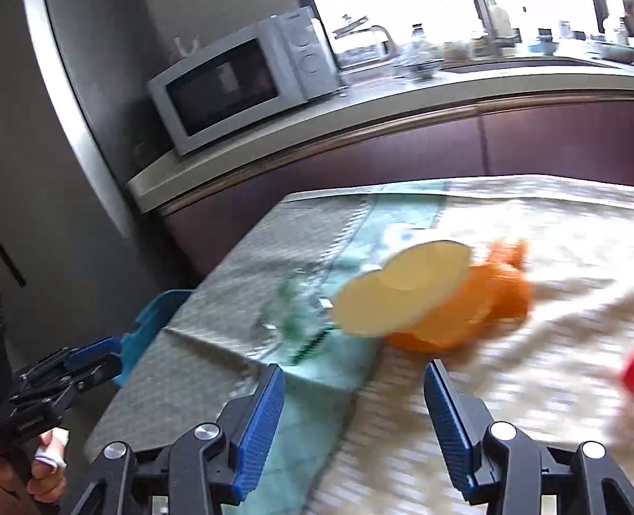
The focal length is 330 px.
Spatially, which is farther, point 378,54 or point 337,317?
point 378,54

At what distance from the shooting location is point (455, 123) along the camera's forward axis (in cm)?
56.6

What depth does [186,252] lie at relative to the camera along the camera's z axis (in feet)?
2.456

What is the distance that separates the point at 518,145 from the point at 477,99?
141 mm

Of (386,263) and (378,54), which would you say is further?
(378,54)

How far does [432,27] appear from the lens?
0.867 meters

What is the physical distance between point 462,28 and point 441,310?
1.119 metres

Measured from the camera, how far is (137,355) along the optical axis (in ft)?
1.573

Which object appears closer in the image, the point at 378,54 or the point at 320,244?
the point at 320,244

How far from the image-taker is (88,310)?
722 millimetres

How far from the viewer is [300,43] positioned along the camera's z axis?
662 millimetres

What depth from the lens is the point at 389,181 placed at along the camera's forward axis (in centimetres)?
64.3

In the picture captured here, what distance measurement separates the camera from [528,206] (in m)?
0.272

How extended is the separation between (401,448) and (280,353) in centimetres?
11.9

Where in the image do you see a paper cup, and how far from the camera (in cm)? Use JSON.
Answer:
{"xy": [403, 295], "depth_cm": 17.3}

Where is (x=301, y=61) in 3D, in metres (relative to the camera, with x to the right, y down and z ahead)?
(-0.051, -0.481, 0.688)

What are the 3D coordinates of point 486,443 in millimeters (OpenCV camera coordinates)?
(42, 46, 63)

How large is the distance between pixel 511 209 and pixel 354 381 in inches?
9.11

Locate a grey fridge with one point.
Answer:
[8, 136]
